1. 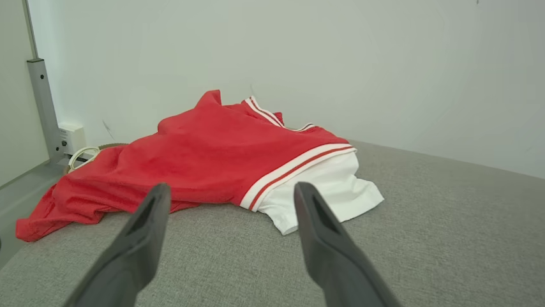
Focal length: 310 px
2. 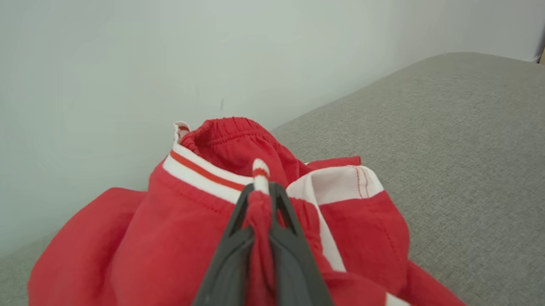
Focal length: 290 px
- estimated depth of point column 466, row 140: 0.330 metres.
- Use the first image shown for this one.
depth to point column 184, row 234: 0.278 metres.
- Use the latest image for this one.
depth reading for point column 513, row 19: 0.829 metres.
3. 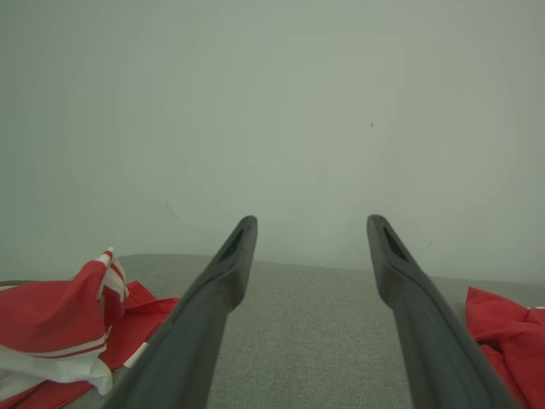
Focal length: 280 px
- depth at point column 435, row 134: 0.497 metres.
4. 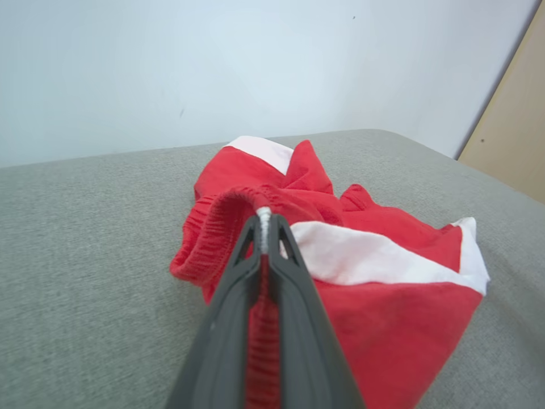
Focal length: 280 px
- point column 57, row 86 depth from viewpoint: 0.360 metres.
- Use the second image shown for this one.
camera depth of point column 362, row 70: 0.600 metres.
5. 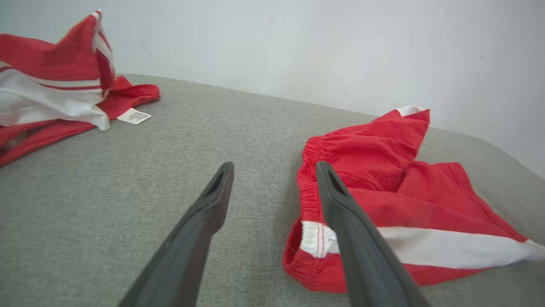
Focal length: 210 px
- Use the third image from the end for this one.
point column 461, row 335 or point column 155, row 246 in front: Point column 461, row 335.
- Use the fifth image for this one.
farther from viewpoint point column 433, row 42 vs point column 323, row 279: Point column 433, row 42.
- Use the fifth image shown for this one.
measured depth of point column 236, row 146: 0.247 metres.
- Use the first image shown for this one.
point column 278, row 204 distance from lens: 0.298 metres.
